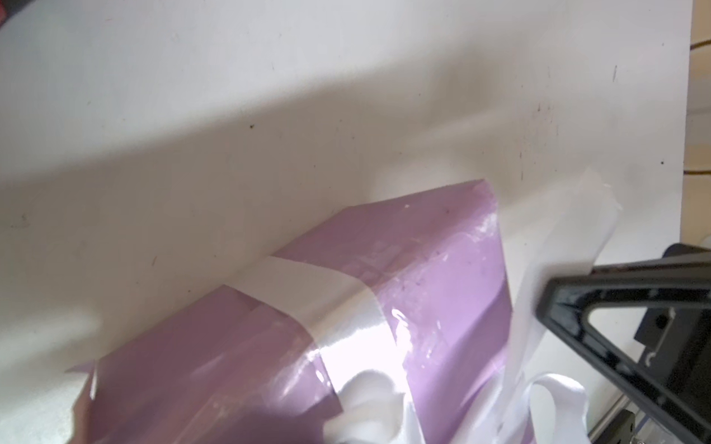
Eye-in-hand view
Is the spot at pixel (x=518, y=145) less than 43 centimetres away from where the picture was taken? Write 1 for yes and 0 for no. 1
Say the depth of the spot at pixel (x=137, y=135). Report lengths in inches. about 5 inches
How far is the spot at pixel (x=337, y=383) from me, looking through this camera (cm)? about 10 centimetres
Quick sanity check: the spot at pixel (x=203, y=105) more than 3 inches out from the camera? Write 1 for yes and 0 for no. 1
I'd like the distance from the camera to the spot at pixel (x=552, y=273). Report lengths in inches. about 5 inches
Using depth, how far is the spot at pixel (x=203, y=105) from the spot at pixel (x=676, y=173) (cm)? about 51 centimetres
